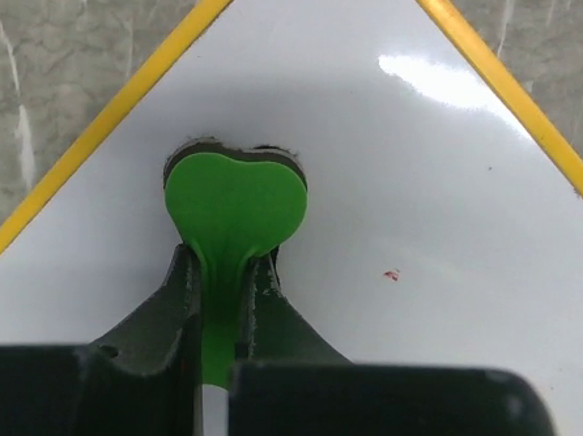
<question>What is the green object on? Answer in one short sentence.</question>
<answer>The green object is on a white board with yellow edges.</answer>
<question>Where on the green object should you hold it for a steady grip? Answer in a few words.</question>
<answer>Around its narrow middle</answer>
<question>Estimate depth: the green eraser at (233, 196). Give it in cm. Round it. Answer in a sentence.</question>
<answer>It's roughly 12 cm from the lens.</answer>
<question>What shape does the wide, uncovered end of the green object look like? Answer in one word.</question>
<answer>Heart</answer>
